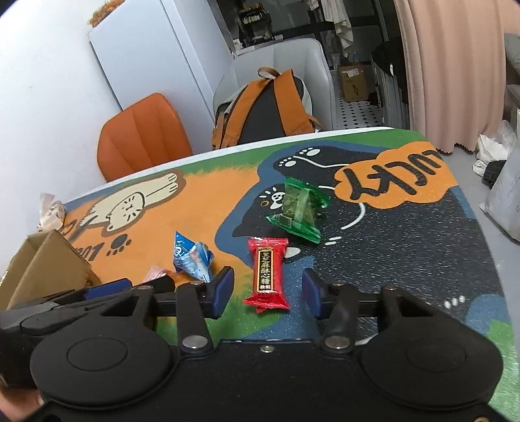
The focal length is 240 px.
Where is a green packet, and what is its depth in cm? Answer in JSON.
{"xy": [302, 204], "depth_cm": 21.3}
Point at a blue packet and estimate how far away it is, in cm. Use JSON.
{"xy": [192, 258], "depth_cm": 20.7}
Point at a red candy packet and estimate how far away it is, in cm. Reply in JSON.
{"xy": [268, 251], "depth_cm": 19.9}
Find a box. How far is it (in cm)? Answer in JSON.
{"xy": [353, 78], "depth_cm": 219.9}
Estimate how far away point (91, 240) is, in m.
0.369
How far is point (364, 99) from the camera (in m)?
2.330
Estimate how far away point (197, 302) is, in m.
0.081
